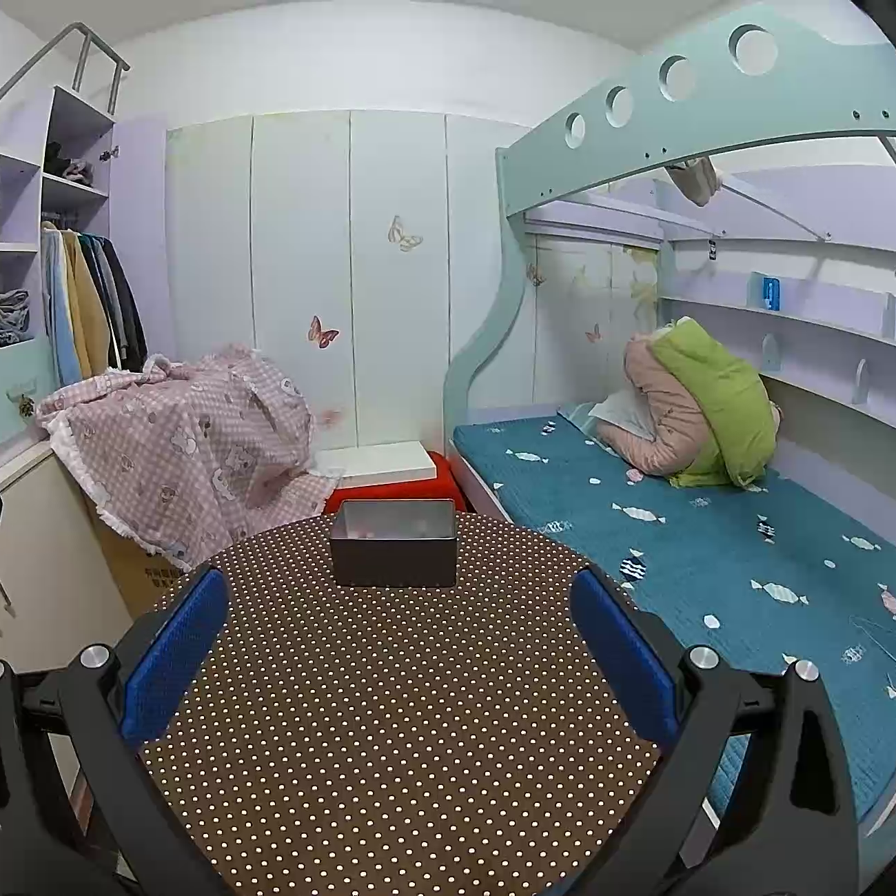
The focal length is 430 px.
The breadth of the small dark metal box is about 141 mm.
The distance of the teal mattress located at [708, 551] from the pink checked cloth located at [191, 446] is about 1333 mm.
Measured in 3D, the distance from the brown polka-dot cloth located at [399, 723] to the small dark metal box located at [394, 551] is 196 mm.
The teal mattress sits 867 mm from the camera.
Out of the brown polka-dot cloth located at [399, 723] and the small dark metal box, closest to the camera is the brown polka-dot cloth.
